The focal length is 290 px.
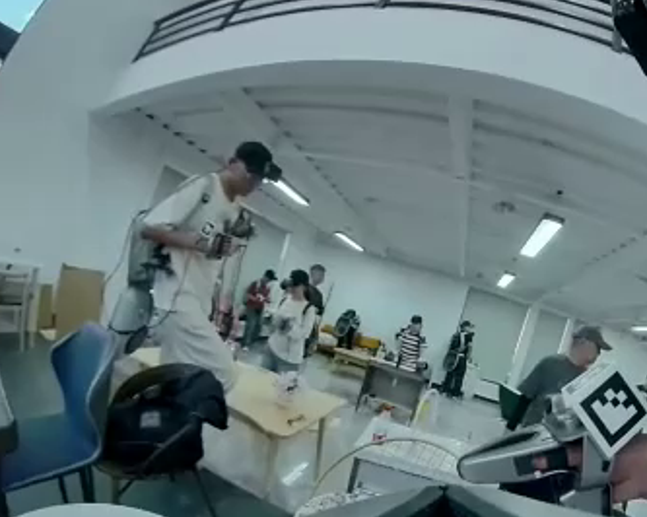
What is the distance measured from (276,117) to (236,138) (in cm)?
107.6

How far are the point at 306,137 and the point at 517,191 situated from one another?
2198mm

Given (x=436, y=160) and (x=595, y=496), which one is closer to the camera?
(x=595, y=496)

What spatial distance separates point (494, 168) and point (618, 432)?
2.687 m

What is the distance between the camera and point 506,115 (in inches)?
67.39

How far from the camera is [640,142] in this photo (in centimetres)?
95.0

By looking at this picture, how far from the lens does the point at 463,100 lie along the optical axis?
1649mm

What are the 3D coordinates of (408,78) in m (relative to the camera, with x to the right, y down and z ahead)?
(0.390, -1.007, 1.549)

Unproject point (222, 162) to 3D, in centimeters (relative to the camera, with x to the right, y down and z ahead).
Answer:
(-161.4, -152.5, 498.2)

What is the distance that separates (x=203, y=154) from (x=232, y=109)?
2233 mm

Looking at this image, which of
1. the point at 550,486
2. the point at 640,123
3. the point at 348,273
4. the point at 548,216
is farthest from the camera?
the point at 348,273

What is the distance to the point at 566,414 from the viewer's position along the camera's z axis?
175mm

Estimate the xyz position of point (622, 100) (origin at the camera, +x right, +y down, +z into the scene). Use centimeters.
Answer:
(128.6, -91.0, 92.7)

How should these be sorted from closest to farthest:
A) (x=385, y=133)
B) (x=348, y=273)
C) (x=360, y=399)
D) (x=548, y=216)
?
(x=548, y=216)
(x=385, y=133)
(x=360, y=399)
(x=348, y=273)

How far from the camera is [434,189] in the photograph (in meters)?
3.254

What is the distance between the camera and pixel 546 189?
2.171m

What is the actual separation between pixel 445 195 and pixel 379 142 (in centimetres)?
101.5

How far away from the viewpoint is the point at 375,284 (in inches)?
199.62

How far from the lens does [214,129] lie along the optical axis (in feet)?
12.409

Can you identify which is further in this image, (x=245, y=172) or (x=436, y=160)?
(x=436, y=160)

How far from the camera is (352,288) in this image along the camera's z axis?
5.254 metres

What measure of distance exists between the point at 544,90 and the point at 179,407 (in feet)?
7.012
